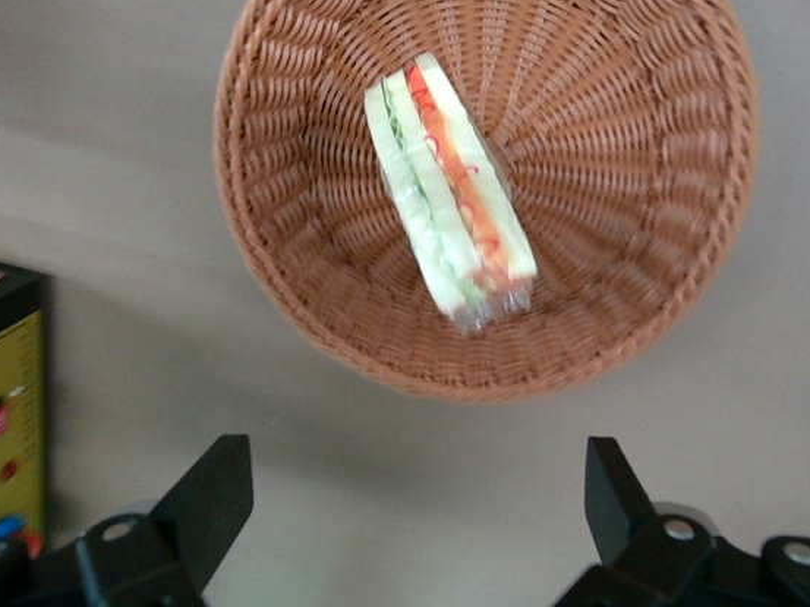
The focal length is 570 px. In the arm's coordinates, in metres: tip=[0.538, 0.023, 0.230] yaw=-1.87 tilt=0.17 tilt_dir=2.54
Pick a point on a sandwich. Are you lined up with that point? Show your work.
Sandwich: at (450, 211)
Spot straight below the gripper: (447, 312)
Offset right in the image ≈ 0.000 m
Offset up in the image ≈ 0.040 m
Image right, in the arm's axes = (cos(yaw), sin(yaw)) = (cos(-1.87), sin(-1.87)) = (-0.295, -0.956)
Image up, in the arm's axes = (-sin(yaw), cos(yaw)) = (0.956, -0.295)
Move = offset right × image right + offset up × image up = 0.000 × (-0.295, -0.956) + 0.040 × (0.956, -0.295) = (0.038, -0.012) m
New position = tip + move = (0.538, 0.023) + (0.038, -0.012) = (0.576, 0.011) m
Distance to move = √(0.038² + (-0.012)²) = 0.040 m
Lined up (within 0.02 m)? 0.040 ≥ 0.02, so no
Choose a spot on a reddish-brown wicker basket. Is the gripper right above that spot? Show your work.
Reddish-brown wicker basket: at (652, 78)
Spot straight below the gripper: (447, 312)
Offset right in the image ≈ 0.113 m
Offset up in the image ≈ 0.096 m
Image right, in the arm's axes = (cos(yaw), sin(yaw)) = (cos(-1.87), sin(-1.87)) = (-0.295, -0.956)
Image up, in the arm's axes = (-sin(yaw), cos(yaw)) = (0.956, -0.295)
Move = offset right × image right + offset up × image up = 0.113 × (-0.295, -0.956) + 0.096 × (0.956, -0.295) = (0.058, -0.136) m
New position = tip + move = (0.538, 0.023) + (0.058, -0.136) = (0.596, -0.113) m
Distance to move = √(0.058² + (-0.136)²) = 0.148 m
Lined up (within 0.02 m)? 0.148 ≥ 0.02, so no
